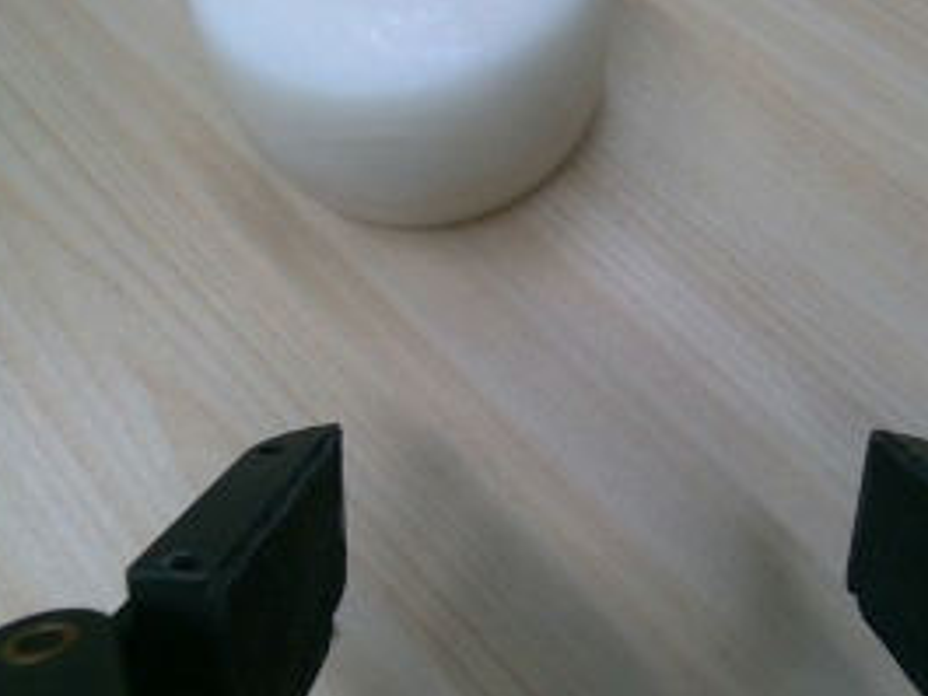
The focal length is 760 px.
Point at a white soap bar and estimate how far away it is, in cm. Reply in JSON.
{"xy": [397, 96], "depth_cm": 10.3}
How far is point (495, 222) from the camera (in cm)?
13.7
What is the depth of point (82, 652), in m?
0.059
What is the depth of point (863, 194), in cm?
13.6
